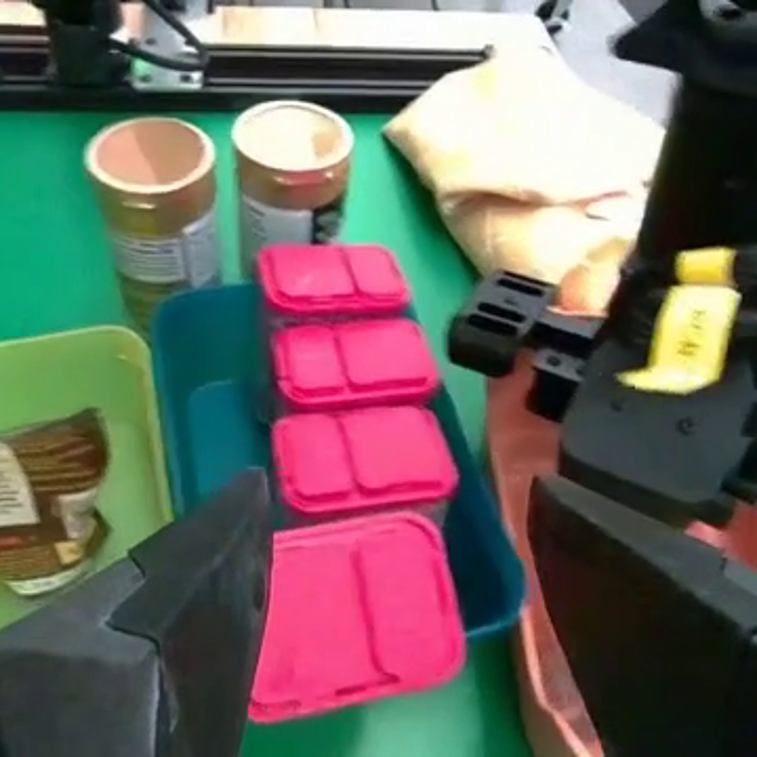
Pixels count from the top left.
What direction, left or right, puts the gripper in line with the blue bin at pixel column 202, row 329? Answer in a sentence. Relative to the end effector, the blue bin falls on the left.
What lateral correction lines the TCP up with the brown packet at pixel column 3, row 486, in centimetres? A rough figure will do. Answer in a sentence. For the fingers to line up with the brown packet at pixel column 3, row 486, the hand should shift 14 cm to the left.
How far must the end effector move forward until its tips are level with the blue bin, in centimetres? A rough figure will do. Answer in a sentence. Along the tool axis, the blue bin sits beyond the tool tip by 24 cm.
How far ahead of the fingertips is the brown packet at pixel column 3, row 486, measured along the gripper's pointing direction, in centimetres? A rough figure will do. Answer in a sentence. Moving straight along its axis, the tool tip reaches the level of the brown packet at pixel column 3, row 486 after 14 cm.
